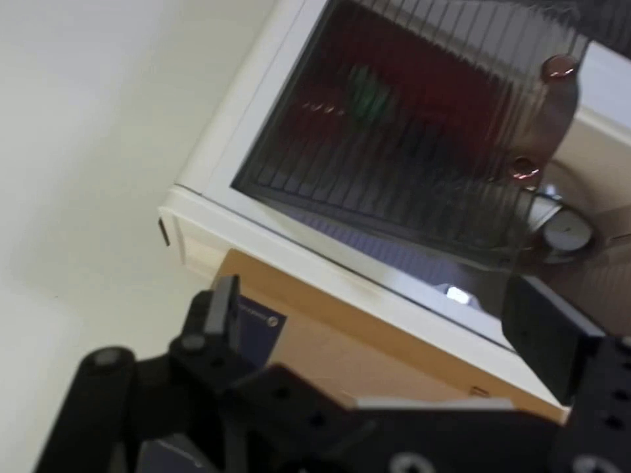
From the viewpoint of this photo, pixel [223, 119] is 368 mm away.
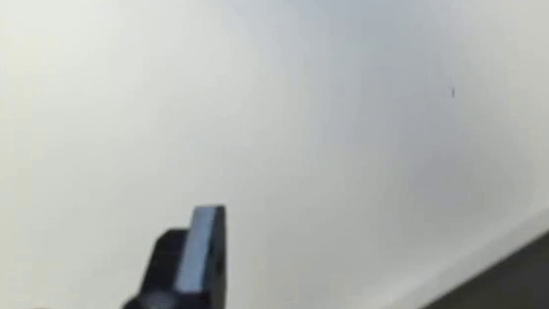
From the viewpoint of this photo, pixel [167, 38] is 773 mm away.
